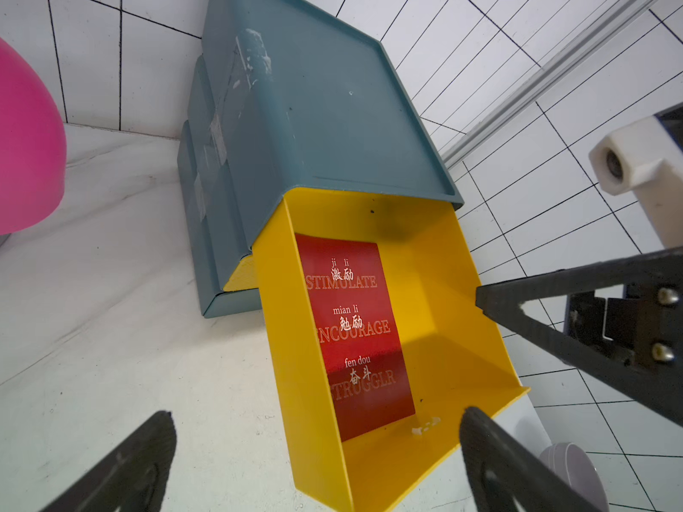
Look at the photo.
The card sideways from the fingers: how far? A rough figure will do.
38 millimeters to the right
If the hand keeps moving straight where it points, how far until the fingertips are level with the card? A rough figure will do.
112 millimeters
